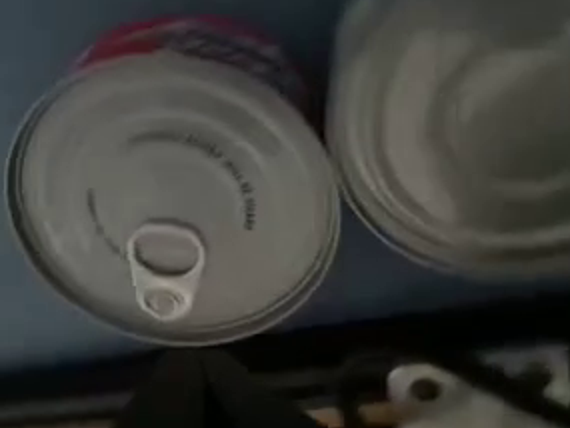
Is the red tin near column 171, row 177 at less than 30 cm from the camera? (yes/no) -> yes
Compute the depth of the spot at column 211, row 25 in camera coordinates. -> It's 16.4 cm away.
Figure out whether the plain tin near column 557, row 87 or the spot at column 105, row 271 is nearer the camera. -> The plain tin near column 557, row 87 sits closer.
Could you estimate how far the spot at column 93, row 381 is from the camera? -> I'd estimate 22.9 cm.
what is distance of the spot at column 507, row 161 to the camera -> 15.4 cm.
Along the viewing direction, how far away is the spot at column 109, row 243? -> The camera is 17.2 cm from the spot at column 109, row 243.
